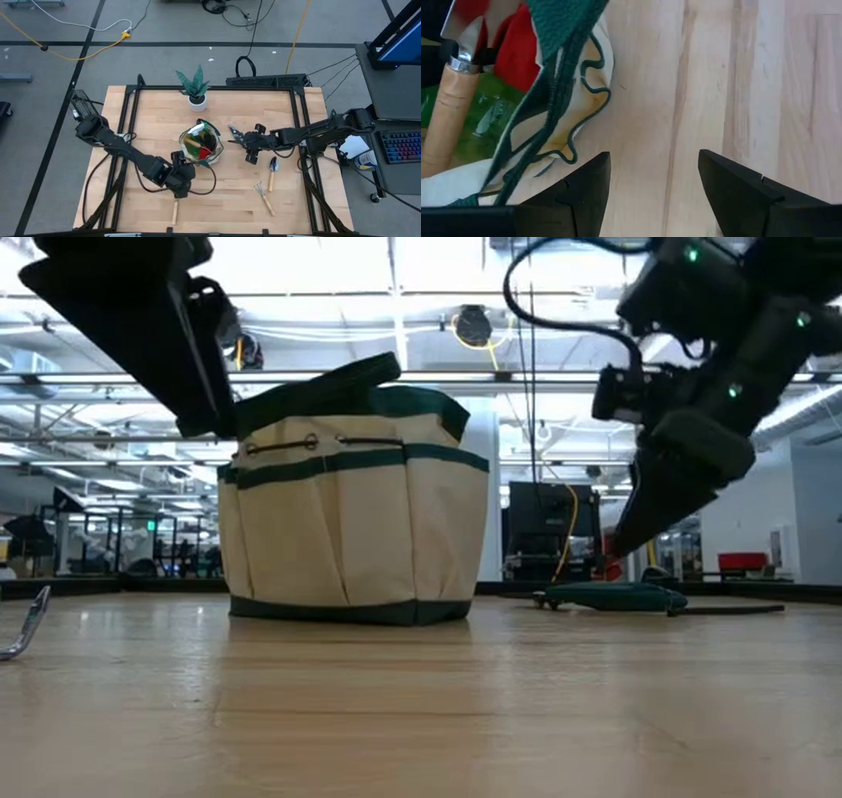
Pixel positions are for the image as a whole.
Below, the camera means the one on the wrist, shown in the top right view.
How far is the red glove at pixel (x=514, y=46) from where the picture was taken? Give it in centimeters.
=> 14.6
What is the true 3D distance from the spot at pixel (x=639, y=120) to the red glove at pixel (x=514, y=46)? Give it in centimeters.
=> 12.1
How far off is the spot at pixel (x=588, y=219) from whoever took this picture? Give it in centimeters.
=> 7.2
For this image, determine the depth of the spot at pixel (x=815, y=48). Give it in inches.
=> 7.4
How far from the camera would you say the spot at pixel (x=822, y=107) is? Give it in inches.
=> 7.1
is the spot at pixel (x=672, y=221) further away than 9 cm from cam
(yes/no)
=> Yes
